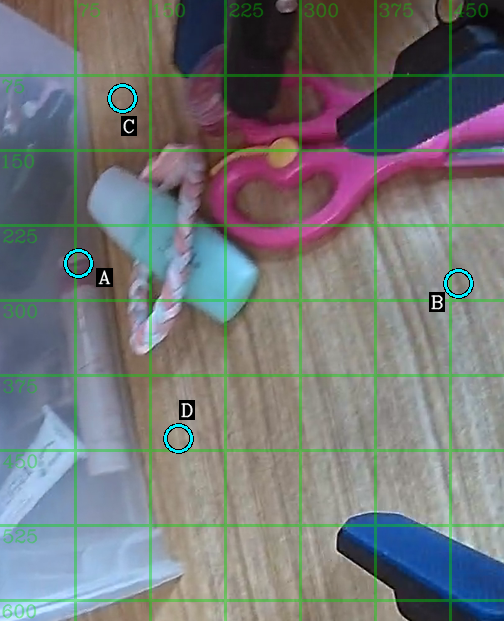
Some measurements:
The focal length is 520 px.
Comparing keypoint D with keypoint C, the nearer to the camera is keypoint D.
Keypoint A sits 0.185 m from the camera.
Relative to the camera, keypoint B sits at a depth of 0.131 m.
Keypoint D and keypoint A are 0.075 m apart.
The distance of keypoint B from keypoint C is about 0.165 m.
